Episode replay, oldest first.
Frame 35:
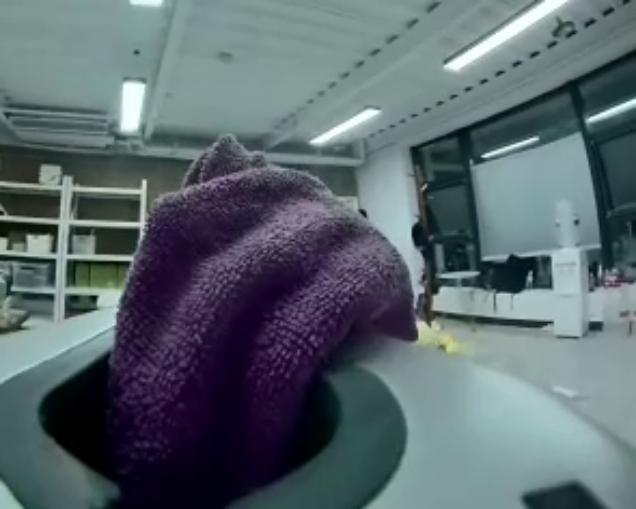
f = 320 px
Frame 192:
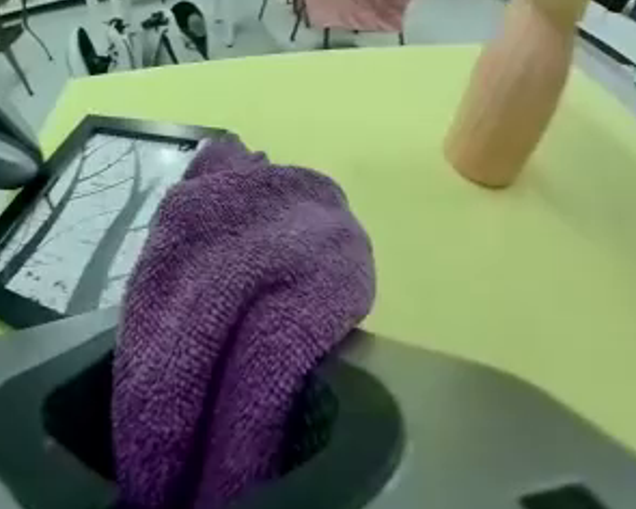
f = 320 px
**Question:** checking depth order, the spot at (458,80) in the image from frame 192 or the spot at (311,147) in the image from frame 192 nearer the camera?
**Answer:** The spot at (311,147) in the image from frame 192.

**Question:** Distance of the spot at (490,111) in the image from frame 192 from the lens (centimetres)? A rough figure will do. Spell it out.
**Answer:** Nineteen centimetres.

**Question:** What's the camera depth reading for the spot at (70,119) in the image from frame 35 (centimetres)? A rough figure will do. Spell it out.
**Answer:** Two hundred eighty-eight centimetres.

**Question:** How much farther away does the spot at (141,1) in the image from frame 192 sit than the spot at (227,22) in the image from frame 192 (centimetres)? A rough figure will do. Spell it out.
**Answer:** Fifty-six centimetres.

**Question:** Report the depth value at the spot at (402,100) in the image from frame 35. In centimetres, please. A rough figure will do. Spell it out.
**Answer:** Four hundred nine centimetres.

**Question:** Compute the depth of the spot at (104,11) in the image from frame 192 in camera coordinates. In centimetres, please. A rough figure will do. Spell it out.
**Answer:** Two hundred three centimetres.

